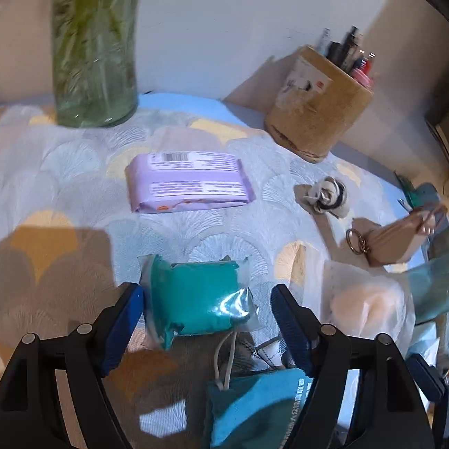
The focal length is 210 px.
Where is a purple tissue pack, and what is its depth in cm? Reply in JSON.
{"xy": [188, 181], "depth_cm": 13.5}
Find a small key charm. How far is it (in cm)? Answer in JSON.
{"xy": [326, 197], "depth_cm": 16.0}
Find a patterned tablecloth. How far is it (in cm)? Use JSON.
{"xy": [36, 180], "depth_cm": 12.4}
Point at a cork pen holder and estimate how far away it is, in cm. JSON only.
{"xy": [319, 104], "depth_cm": 15.8}
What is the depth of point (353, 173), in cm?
24.4
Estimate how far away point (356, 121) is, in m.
0.250
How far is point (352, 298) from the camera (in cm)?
12.2
